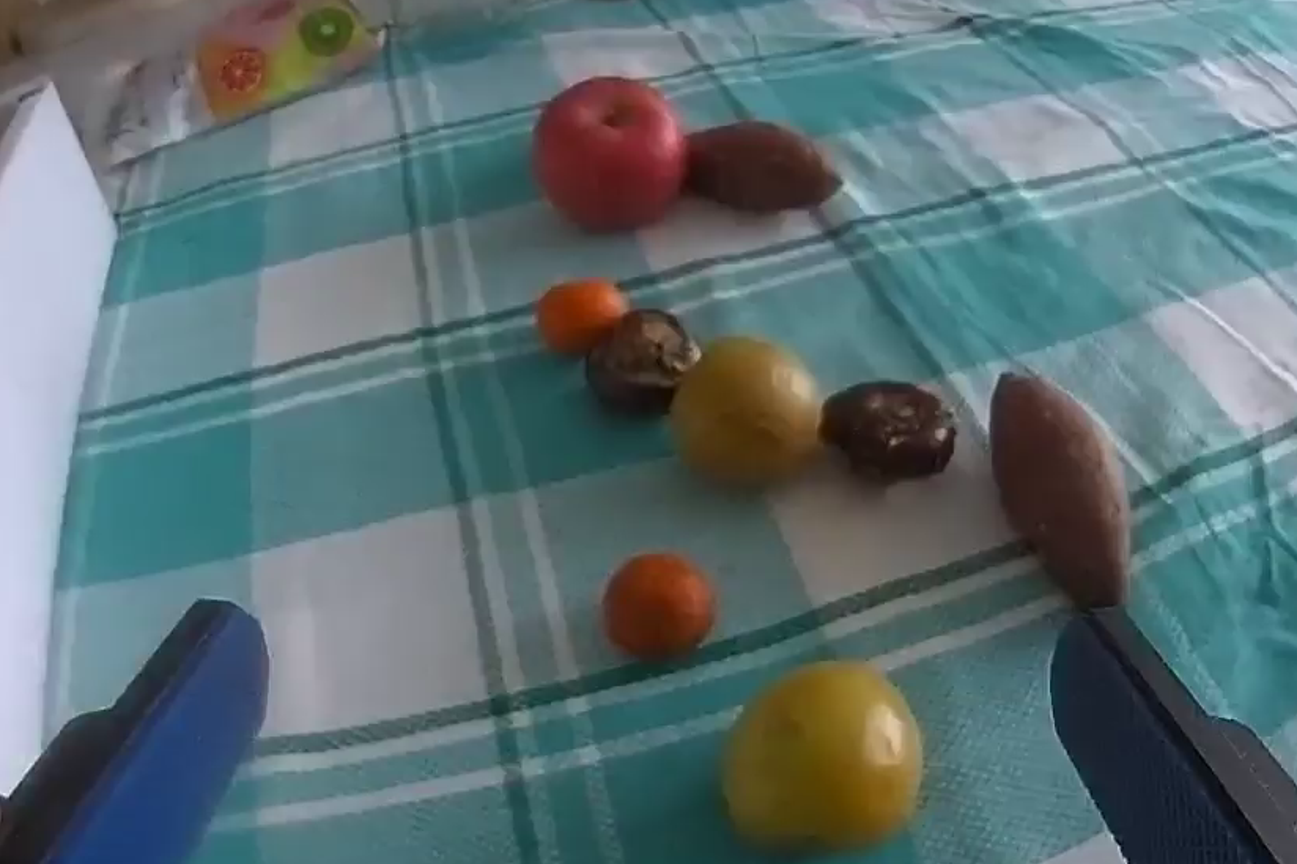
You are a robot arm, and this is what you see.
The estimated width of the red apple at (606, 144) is 6.5 centimetres.
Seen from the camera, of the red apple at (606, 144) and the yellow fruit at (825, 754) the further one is the red apple.
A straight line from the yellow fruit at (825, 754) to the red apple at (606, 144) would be 26.6 centimetres long.
